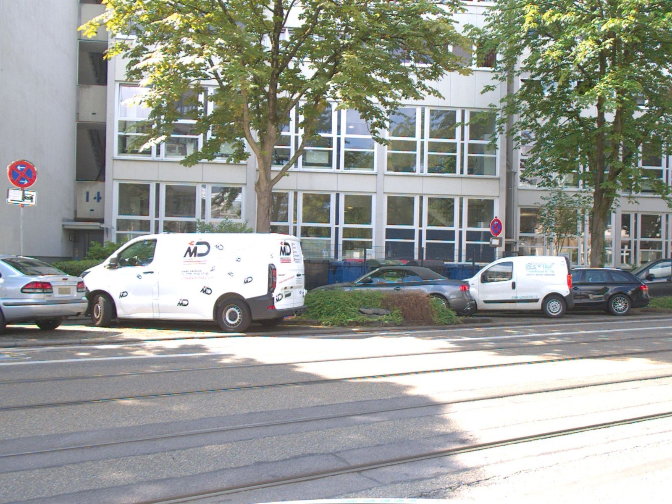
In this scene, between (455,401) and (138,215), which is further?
(138,215)

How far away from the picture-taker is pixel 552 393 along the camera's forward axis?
23.4 ft

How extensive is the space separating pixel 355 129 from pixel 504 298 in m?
16.2

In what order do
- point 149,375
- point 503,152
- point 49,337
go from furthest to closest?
1. point 503,152
2. point 49,337
3. point 149,375

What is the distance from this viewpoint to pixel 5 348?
34.5 ft

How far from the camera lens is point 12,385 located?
7291mm

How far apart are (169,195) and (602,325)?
22.4 meters

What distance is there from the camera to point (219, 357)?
30.8ft

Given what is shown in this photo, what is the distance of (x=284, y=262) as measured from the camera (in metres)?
13.7

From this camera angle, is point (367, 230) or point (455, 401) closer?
point (455, 401)

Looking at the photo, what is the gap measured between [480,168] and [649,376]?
23.3 meters

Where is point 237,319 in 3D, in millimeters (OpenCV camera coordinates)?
(-1963, 1291, 13589)

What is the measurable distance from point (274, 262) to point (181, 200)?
20054 millimetres

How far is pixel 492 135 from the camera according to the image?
26.3m

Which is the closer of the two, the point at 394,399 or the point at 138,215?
the point at 394,399

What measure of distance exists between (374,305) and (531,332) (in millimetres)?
3805

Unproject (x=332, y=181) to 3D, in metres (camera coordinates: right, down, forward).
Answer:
(-0.16, -2.89, 29.26)

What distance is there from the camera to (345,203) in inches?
1157

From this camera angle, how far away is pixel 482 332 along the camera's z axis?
45.1 feet

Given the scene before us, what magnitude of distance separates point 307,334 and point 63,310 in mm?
4604

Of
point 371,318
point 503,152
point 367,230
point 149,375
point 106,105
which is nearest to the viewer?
point 149,375

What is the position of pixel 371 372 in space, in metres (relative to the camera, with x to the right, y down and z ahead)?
(0.43, 1.41, 8.32)

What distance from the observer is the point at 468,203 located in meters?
29.8
